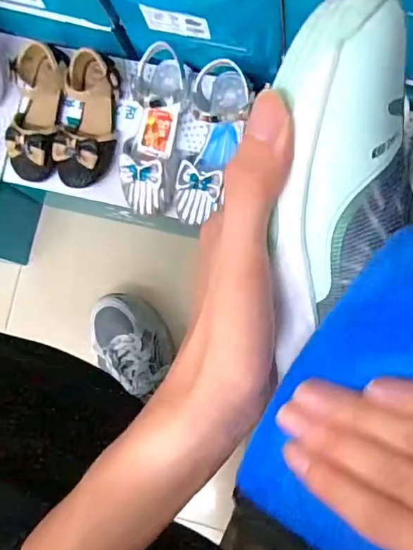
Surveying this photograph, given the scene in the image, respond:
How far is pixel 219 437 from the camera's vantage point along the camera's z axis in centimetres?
22.0

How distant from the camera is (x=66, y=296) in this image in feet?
2.765

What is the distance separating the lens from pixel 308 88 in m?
0.189

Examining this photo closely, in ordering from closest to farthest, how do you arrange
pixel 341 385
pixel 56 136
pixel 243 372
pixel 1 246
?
pixel 341 385
pixel 243 372
pixel 56 136
pixel 1 246

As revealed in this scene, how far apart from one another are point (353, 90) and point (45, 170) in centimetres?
60.8

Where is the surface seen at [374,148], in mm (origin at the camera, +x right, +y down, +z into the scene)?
(66, -48, 191)

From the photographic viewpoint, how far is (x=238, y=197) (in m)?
0.192

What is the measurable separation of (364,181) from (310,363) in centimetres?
7.7

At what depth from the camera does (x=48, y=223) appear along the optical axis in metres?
0.839

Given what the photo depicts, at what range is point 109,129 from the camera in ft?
2.419

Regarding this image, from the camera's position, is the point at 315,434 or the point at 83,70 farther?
the point at 83,70

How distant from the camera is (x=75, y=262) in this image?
832 mm

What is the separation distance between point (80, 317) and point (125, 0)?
45.9 centimetres

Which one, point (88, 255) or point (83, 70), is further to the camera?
point (88, 255)

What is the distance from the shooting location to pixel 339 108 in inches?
7.44

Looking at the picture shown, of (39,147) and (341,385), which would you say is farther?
(39,147)

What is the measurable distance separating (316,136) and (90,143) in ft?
1.823

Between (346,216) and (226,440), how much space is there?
117 mm

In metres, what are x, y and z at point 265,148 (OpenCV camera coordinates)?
(0.023, -0.046, 0.189)

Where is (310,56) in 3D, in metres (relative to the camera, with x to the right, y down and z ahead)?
(0.039, -0.078, 0.187)

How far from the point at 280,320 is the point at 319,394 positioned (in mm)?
58

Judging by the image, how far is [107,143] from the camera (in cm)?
72.2

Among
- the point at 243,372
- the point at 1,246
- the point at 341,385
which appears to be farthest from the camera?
the point at 1,246
